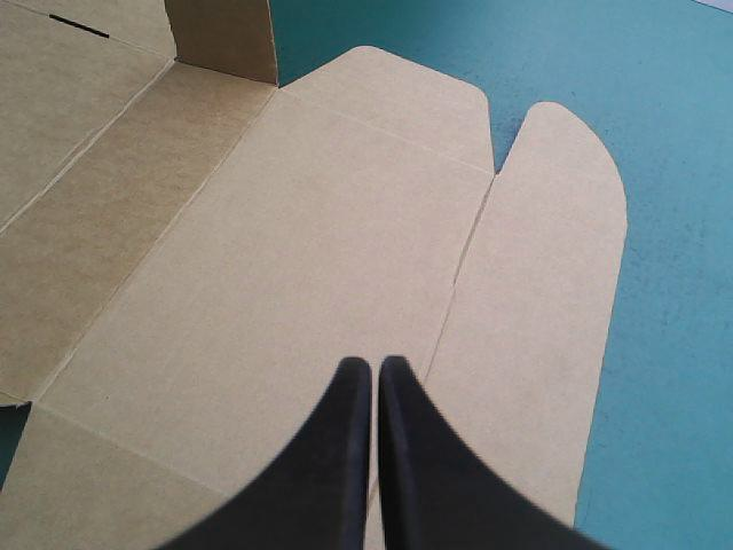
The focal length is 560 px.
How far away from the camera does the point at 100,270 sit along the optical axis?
0.345 m

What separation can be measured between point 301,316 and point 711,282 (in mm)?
282

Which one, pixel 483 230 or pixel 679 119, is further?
pixel 679 119

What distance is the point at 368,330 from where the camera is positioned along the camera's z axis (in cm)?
34.4

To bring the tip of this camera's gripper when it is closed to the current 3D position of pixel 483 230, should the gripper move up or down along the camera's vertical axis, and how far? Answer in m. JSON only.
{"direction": "up", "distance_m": 0.044}

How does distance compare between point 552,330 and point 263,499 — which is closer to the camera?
point 263,499

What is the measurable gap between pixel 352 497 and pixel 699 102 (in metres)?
0.550

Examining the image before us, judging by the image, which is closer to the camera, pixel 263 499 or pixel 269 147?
pixel 263 499

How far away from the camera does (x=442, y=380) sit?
33.1 centimetres

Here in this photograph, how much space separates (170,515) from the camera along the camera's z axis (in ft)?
0.904

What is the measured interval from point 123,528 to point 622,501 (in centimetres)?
25.4

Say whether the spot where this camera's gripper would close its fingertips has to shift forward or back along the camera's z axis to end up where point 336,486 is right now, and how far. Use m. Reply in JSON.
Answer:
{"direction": "back", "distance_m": 0.050}

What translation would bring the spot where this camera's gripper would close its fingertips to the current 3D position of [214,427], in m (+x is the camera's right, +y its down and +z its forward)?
(-0.081, 0.063, 0.179)

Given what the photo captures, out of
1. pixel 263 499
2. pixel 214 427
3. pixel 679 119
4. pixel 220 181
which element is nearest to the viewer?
pixel 263 499

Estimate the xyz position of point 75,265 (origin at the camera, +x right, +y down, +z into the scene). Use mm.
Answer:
(-175, 10, 345)

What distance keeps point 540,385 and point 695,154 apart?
0.263 metres

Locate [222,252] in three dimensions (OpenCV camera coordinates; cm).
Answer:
(-9.1, 0.3, 36.3)

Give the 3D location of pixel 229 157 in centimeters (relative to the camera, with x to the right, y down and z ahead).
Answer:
(-9.8, -6.5, 40.8)

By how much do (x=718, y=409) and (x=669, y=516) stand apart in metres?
0.077

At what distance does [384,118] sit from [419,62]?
0.081m

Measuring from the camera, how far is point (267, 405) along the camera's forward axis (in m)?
0.311

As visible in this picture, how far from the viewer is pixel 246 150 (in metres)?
0.414

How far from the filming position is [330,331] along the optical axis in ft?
1.116

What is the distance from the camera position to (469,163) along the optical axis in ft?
1.424

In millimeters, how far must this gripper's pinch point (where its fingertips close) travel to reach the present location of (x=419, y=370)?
216

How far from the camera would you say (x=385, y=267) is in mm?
371

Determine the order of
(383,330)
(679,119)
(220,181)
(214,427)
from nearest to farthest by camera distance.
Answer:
1. (214,427)
2. (383,330)
3. (220,181)
4. (679,119)
